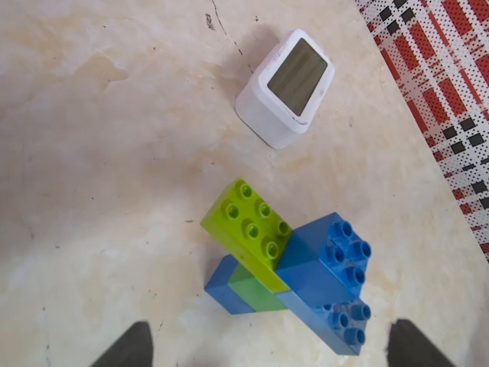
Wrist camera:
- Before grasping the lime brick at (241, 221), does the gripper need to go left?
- yes
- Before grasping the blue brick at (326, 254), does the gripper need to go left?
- no
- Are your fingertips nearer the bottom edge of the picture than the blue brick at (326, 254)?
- Yes.
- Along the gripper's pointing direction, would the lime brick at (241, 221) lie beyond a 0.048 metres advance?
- yes
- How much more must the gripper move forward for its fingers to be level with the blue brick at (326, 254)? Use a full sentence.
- The along-axis distance from the fingertips to the blue brick at (326, 254) works out to 0.062 metres.
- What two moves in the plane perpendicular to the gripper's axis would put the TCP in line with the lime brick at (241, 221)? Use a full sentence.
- To line the gripper up with the lime brick at (241, 221) in its own frame, it should move 0.016 metres left and 0.027 metres down.
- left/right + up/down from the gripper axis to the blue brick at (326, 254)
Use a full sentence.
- In the gripper's own frame, pointing the fingers straight at the blue brick at (326, 254) calls for a shift of 0.029 metres right and 0.027 metres down.
